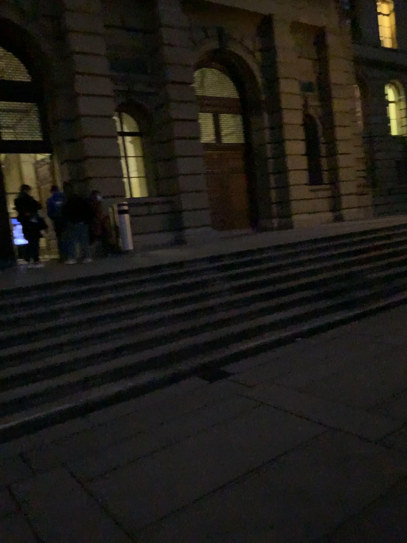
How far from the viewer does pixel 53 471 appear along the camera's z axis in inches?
127

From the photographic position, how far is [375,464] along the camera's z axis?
2.81 m

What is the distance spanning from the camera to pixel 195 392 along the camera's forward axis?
4.45 metres

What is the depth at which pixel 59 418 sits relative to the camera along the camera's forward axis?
4145 mm

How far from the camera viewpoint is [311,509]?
2.47 metres

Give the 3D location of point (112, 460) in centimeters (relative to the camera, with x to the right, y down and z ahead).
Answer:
(-65, 141, 327)

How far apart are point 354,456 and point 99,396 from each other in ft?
8.22

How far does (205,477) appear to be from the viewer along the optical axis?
291 centimetres

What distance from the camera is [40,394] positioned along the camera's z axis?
14.7 feet

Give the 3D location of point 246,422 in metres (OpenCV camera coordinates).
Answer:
(0.35, 1.26, 3.66)

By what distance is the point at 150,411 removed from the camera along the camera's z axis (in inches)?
161

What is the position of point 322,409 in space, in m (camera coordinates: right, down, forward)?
(0.98, 1.18, 3.70)

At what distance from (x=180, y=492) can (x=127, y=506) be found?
12.8 inches

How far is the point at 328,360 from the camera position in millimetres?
4828
